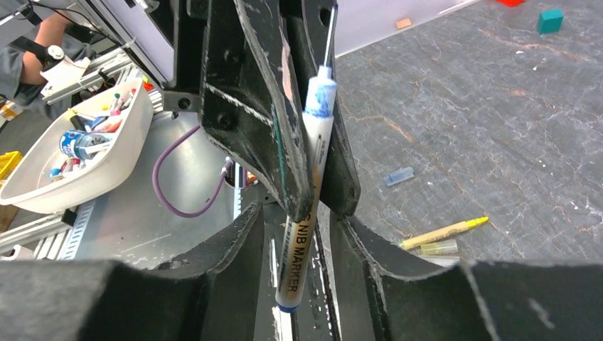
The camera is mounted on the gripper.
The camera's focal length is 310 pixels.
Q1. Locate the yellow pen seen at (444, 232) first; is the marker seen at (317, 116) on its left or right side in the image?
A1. Left

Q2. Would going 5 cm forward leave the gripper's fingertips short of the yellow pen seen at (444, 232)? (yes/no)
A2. Yes

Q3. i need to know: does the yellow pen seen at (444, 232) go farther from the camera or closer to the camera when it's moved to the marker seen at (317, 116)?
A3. Closer

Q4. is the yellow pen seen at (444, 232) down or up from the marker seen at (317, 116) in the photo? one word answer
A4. Down

